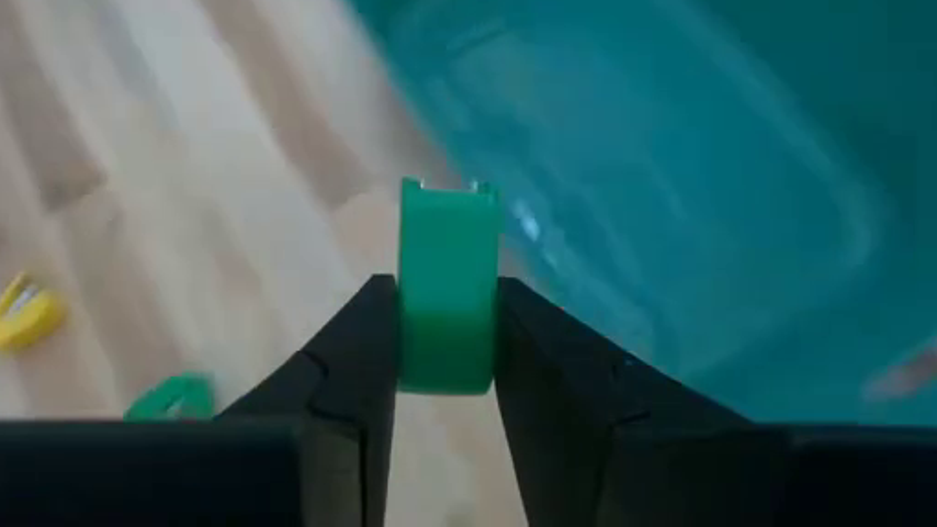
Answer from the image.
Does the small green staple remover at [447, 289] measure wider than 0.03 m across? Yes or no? no
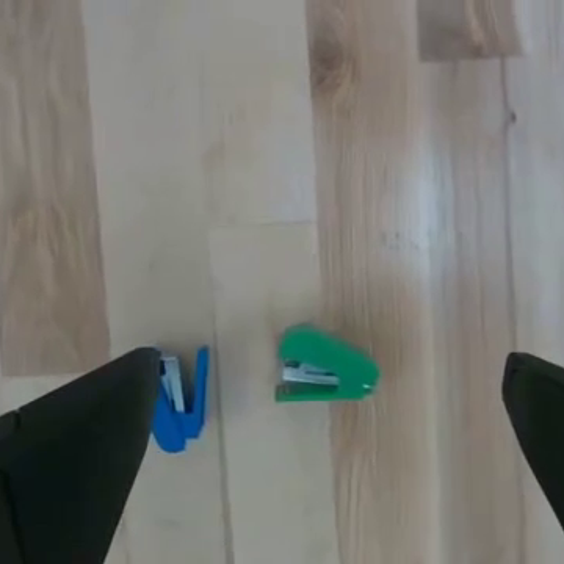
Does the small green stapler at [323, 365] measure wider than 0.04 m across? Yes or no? no
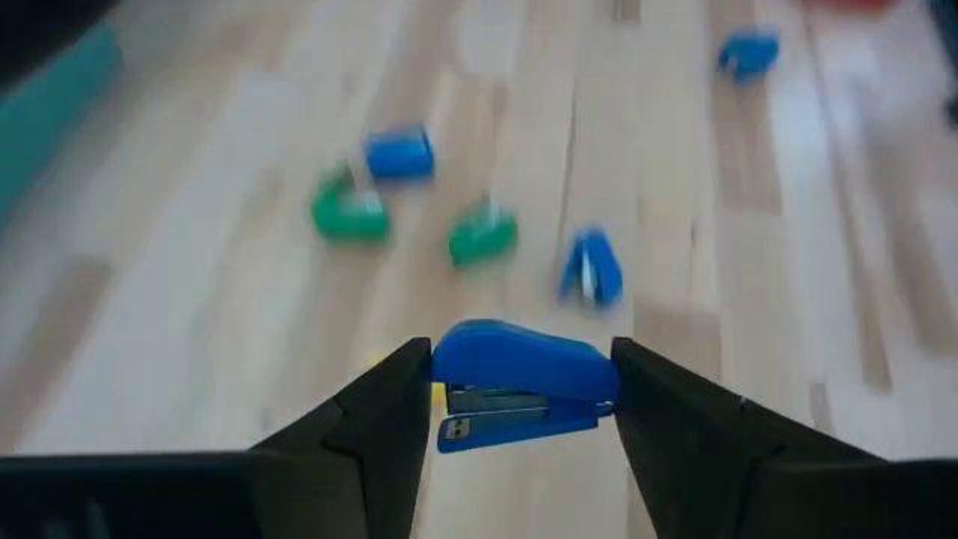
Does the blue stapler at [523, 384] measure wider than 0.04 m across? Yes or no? no
